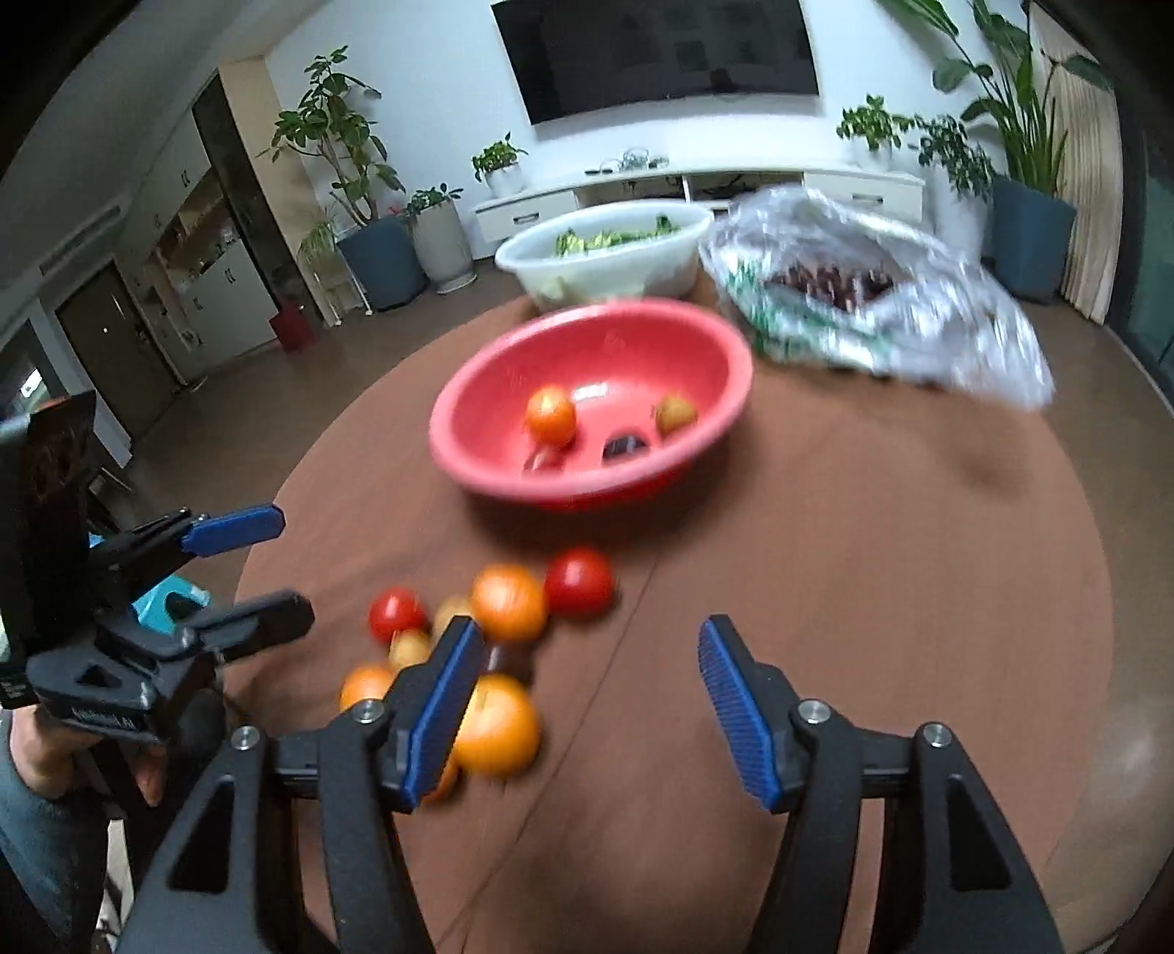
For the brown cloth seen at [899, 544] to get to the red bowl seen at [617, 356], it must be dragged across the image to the left.
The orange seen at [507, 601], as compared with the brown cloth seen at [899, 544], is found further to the left in the image.
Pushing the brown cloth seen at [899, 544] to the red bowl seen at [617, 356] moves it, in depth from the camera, farther
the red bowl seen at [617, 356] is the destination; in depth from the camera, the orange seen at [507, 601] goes farther
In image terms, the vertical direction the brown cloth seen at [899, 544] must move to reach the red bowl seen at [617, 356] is up.
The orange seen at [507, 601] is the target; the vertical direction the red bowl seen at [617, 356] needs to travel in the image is down.
